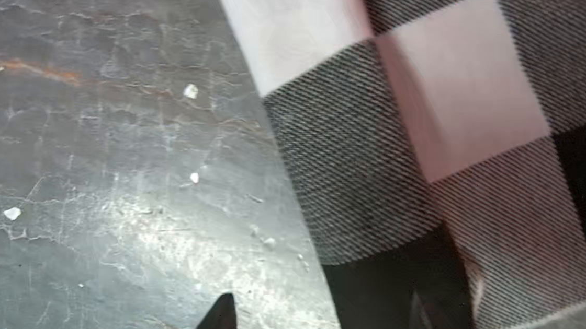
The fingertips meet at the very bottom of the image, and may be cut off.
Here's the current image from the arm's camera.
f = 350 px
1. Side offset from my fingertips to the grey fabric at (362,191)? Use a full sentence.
Centering the tool tip on the grey fabric at (362,191) calls for a sideways translation of 18 mm right.
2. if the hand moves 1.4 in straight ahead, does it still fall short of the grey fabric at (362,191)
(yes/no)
Yes.
